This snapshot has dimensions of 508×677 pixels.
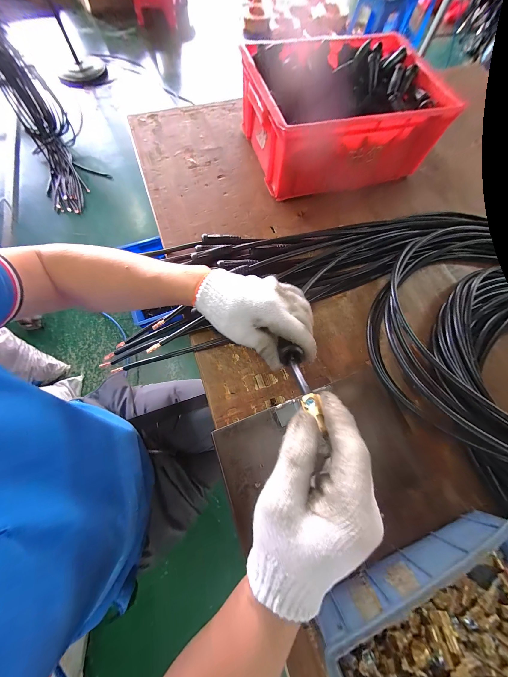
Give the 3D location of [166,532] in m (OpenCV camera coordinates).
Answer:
(-0.165, 0.367, 0.420)

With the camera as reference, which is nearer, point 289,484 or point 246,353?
point 289,484

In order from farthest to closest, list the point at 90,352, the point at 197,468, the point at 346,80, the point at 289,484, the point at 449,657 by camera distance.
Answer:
1. the point at 90,352
2. the point at 346,80
3. the point at 197,468
4. the point at 449,657
5. the point at 289,484

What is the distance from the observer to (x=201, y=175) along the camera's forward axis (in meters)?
0.538

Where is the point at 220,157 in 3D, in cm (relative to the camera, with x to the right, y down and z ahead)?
(-8.4, -45.9, 56.4)

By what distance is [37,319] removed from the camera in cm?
119.3

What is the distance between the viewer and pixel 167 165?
54.9 centimetres

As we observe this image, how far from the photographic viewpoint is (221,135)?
593 mm

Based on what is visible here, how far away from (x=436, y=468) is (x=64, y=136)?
2.758 m

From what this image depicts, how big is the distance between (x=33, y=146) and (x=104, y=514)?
8.228 ft

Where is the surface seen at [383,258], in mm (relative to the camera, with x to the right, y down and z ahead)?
(269, -167, 464)

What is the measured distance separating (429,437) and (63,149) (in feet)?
8.526

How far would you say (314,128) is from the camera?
39.3 centimetres

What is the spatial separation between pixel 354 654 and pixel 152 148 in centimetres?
97.1

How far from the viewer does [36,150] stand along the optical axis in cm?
159.1

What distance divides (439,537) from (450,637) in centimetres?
9.4

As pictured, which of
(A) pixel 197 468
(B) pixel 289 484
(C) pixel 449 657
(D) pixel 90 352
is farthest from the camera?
(D) pixel 90 352

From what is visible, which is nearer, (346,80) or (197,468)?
(197,468)

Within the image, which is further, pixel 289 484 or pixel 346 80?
pixel 346 80

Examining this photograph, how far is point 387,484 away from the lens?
337mm

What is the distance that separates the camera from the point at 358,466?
0.151 m

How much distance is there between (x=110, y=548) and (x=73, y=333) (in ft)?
4.133

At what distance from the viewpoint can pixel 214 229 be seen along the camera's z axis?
484 millimetres
